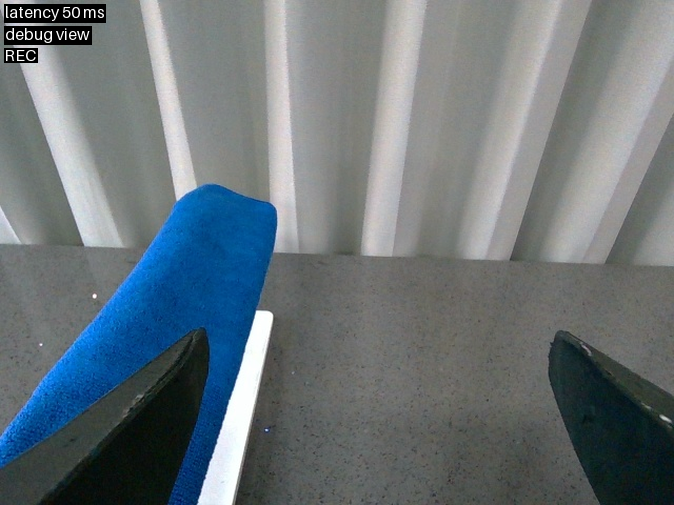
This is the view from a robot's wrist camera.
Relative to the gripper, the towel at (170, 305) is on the left.
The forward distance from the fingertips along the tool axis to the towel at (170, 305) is 6.5 inches.
